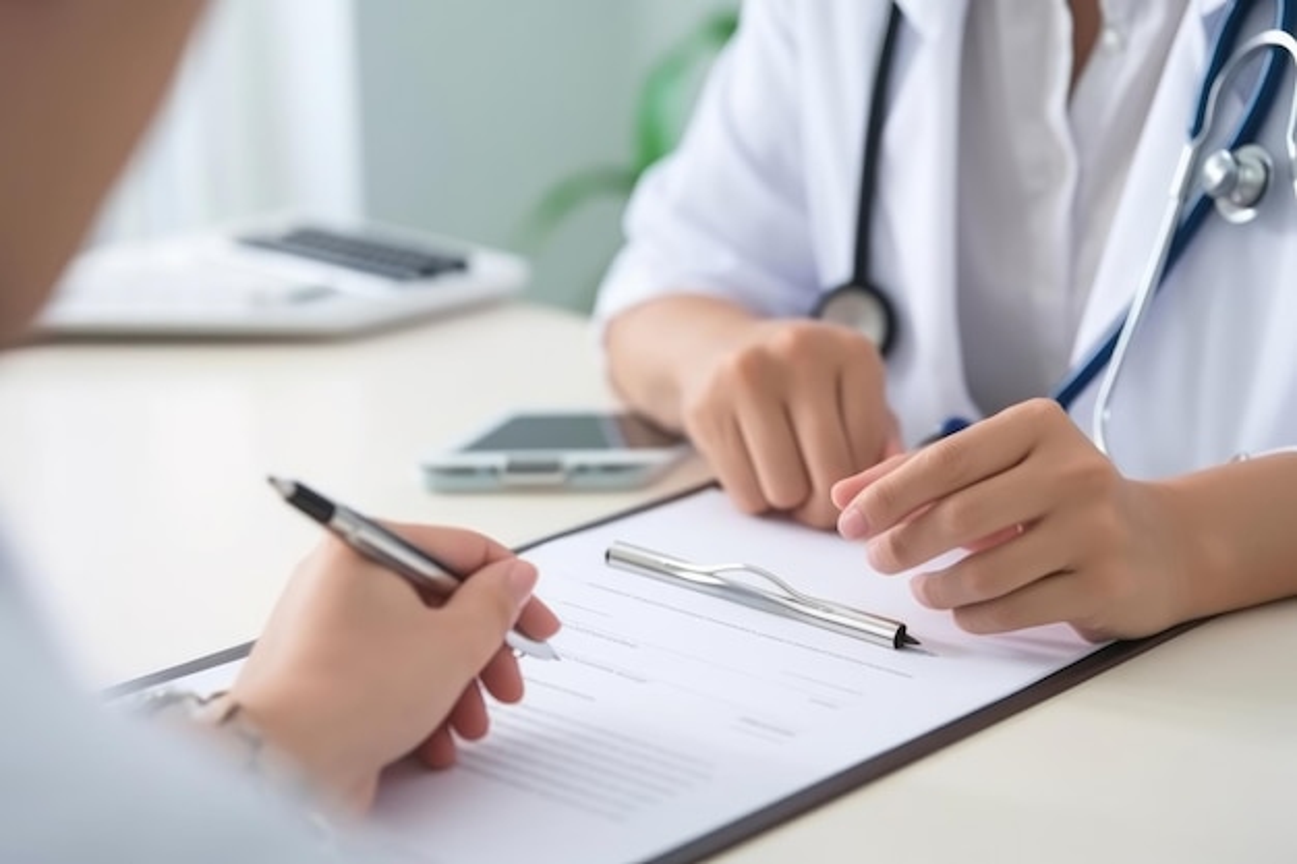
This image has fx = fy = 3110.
Comparing how far the smartphone and the black pen at (x=392, y=552) are from the camera, the nearer is the black pen.
Seen from the camera, of point (x=141, y=110) and point (x=1063, y=139) the further one is point (x=1063, y=139).
From the lens, point (x=135, y=363) is about 1.76 m away.
The distance from the camera to point (x=784, y=114) is 1.69 m.
